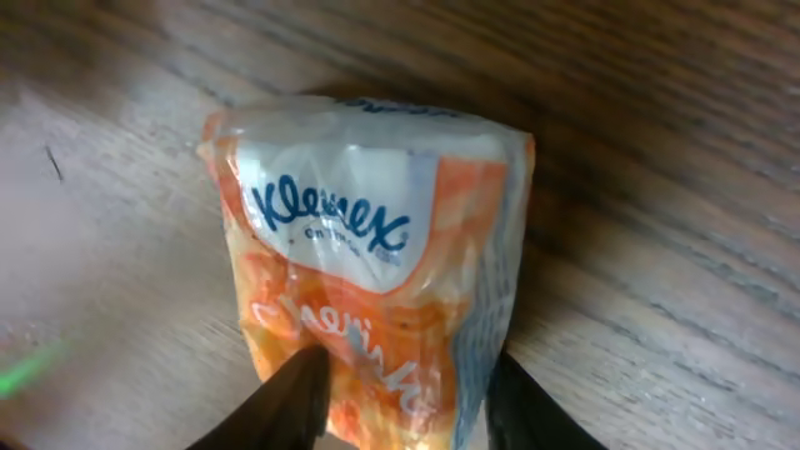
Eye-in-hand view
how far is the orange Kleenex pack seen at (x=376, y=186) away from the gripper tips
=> Around 5.2 centimeters.
